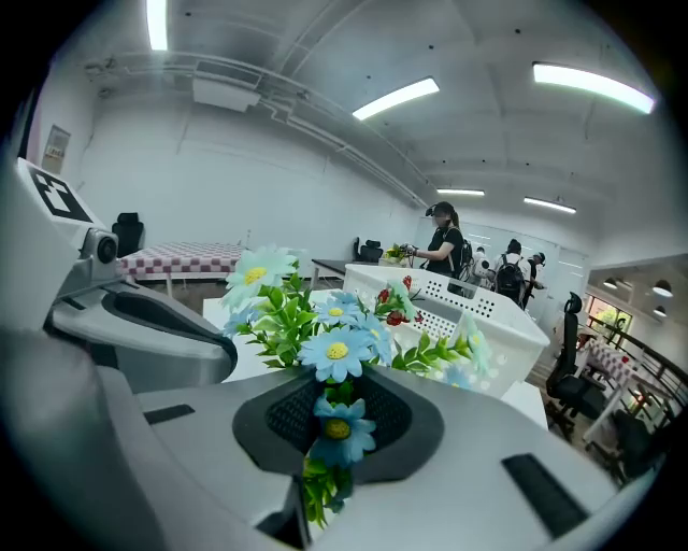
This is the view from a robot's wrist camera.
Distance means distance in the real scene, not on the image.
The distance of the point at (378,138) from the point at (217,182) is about 3.52 meters.
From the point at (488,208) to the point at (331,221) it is 4.58 meters.
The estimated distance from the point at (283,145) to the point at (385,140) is 1.87 meters.
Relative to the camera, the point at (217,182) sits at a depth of 1.97 meters.
